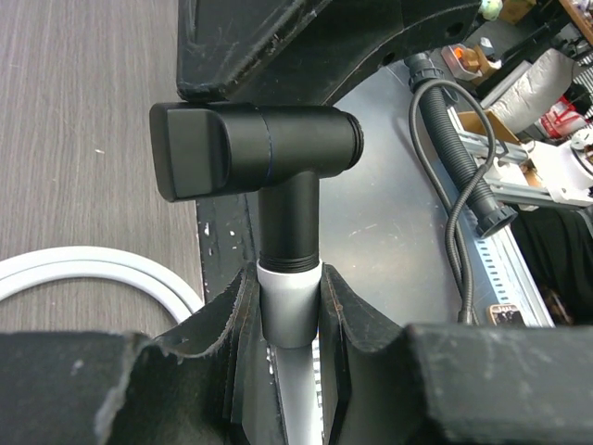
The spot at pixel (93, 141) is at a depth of 38 cm.
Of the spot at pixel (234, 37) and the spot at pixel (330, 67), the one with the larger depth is the spot at pixel (330, 67).
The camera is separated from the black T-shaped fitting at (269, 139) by 10 cm.
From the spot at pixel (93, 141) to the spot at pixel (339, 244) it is 31 cm.
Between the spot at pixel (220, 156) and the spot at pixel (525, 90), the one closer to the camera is the spot at pixel (220, 156).
